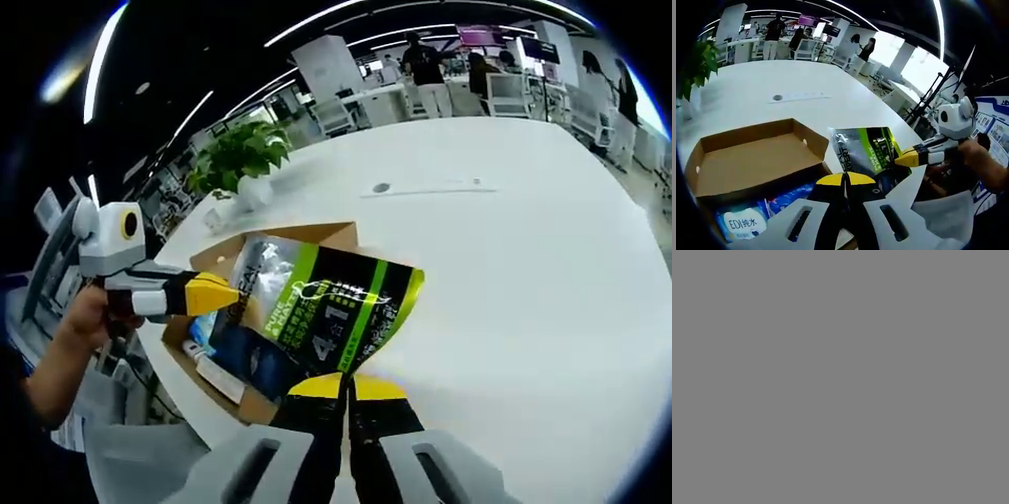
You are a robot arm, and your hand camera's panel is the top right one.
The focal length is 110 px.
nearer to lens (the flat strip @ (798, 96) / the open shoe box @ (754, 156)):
The open shoe box.
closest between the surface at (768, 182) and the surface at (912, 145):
The surface at (768, 182).
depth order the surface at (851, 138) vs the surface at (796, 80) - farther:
The surface at (796, 80).
